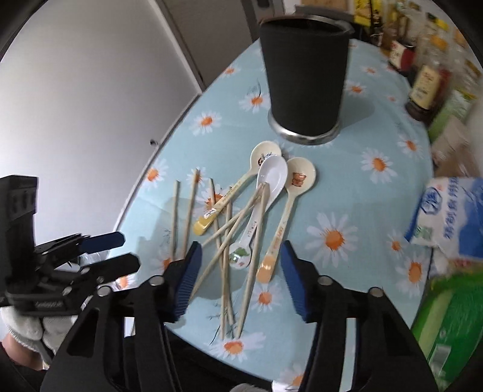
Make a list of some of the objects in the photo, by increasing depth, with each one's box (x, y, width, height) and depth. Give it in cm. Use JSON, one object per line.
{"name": "black cylindrical container", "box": [260, 15, 94, 129], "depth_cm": 14.1}
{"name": "wooden chopstick", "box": [222, 201, 13, 125], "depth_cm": 20.9}
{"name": "wooden chopstick", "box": [190, 184, 73, 115], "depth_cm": 22.4}
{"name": "wooden chopstick", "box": [235, 182, 35, 157], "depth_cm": 23.7}
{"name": "spoon", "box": [256, 157, 60, 126], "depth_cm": 23.7}
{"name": "spoon", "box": [229, 156, 59, 113], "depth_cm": 23.8}
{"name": "wooden chopstick", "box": [170, 180, 10, 82], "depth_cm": 25.0}
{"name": "spoon", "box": [193, 141, 88, 95], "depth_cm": 26.4}
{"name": "wooden chopstick", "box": [182, 169, 18, 89], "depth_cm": 27.9}

